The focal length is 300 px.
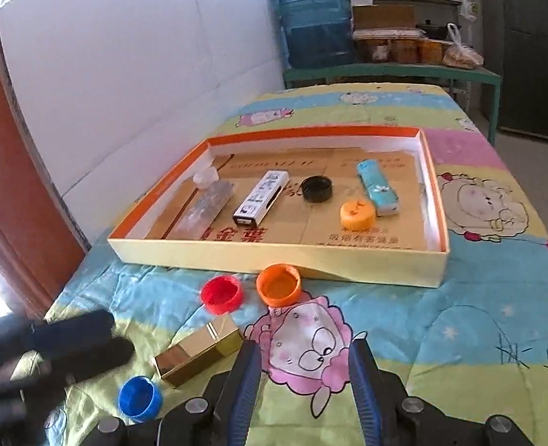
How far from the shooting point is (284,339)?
7.07 inches

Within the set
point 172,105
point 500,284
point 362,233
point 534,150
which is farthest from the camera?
point 534,150

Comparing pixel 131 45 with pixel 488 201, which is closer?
pixel 488 201

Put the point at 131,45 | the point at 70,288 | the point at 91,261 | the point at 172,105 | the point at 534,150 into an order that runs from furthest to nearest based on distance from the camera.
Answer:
the point at 534,150 > the point at 172,105 > the point at 131,45 > the point at 91,261 > the point at 70,288

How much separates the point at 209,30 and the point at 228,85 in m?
0.154

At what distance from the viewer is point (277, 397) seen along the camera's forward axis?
149 millimetres

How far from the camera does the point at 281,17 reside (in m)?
0.961

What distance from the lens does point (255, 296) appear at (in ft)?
0.704

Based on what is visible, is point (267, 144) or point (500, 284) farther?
point (267, 144)

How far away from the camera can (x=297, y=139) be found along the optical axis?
1.290 ft

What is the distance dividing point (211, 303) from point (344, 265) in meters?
0.099

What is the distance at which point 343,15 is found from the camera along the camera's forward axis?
91.1 cm

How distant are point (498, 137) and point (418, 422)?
2138mm

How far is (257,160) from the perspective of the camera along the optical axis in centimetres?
40.0

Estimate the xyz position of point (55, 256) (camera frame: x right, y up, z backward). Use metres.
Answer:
(-0.265, -0.027, -0.291)

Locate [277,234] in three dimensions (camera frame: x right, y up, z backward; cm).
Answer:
(0.3, -1.0, -26.4)

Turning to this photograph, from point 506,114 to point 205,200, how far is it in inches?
83.99

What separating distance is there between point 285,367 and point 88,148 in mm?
360

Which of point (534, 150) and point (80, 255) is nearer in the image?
point (80, 255)

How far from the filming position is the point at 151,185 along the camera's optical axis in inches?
17.85

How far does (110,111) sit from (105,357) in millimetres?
368

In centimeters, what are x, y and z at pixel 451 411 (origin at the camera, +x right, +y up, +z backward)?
(9.4, -9.8, -11.5)

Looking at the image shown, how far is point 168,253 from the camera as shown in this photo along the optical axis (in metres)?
0.249
